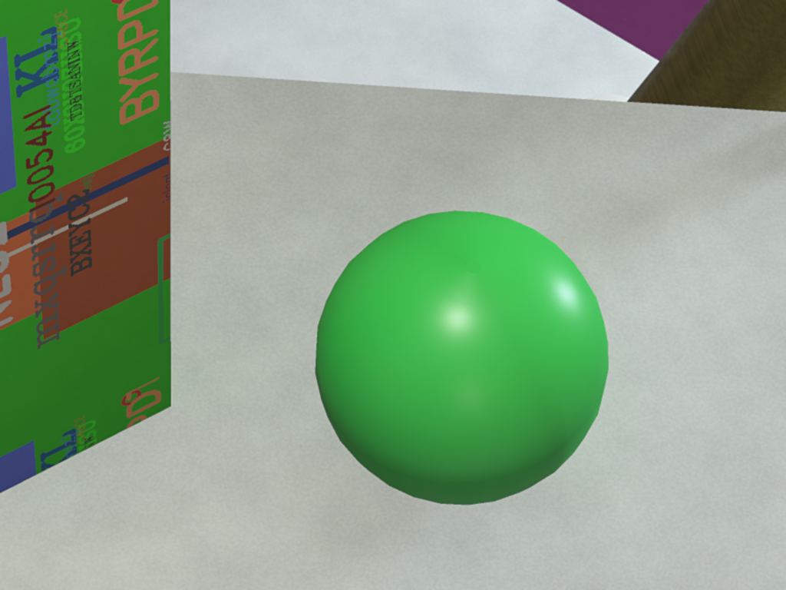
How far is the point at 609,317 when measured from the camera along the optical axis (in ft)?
2.528

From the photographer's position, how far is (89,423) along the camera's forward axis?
0.726 m

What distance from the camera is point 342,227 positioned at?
2.571 ft

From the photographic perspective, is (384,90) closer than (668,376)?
No

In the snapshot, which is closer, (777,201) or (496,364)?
(496,364)

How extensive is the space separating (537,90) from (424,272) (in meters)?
0.568

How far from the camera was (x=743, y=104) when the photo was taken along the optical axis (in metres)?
0.925

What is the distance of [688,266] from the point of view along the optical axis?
2.568 feet

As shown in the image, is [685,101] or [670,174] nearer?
[670,174]

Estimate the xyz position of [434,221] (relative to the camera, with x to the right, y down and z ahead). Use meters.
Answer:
(0.010, -0.018, 0.702)

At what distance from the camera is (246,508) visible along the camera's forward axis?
28.63 inches

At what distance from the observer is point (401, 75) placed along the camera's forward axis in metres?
1.245

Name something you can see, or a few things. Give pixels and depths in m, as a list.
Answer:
- ball [461, 357]: 0.678 m

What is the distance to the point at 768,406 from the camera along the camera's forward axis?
756 mm

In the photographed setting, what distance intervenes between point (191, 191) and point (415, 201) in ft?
0.201

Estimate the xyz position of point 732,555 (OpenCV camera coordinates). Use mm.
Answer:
(86, 65, 727)

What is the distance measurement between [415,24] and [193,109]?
467 mm

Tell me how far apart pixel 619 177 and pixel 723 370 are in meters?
0.070
